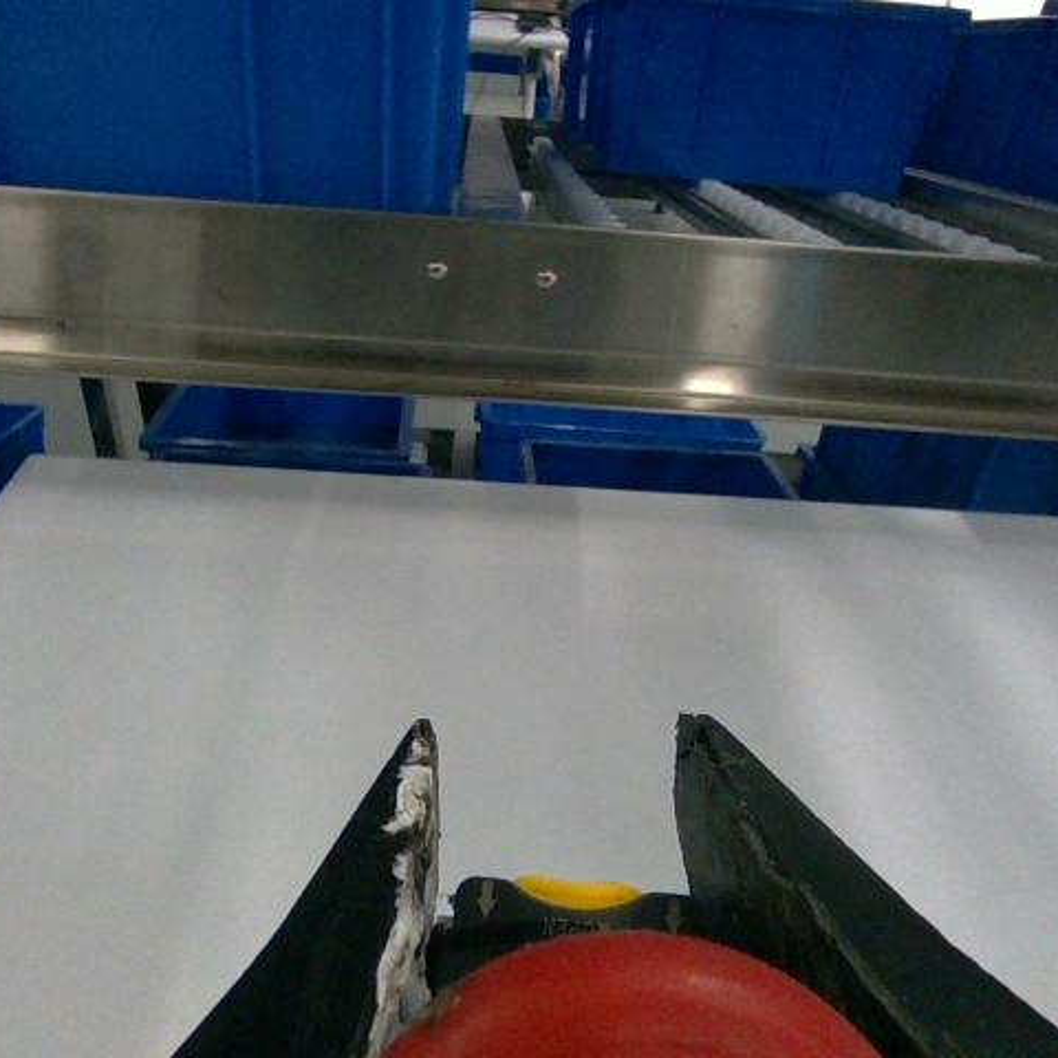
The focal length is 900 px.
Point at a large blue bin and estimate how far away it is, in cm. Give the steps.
Location: (801, 93)
Opposite edges: (568, 77), (929, 101)
Size in the image = sqrt((929 - 568)^2 + (101 - 77)^2) = 362 px
Actual size: about 37.9 cm
Distance = focal length * actual size / size in the image = 900 * 37.9 / 362 = 94.2 cm
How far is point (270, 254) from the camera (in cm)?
44.6
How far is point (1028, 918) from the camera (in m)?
0.36
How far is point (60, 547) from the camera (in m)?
0.51
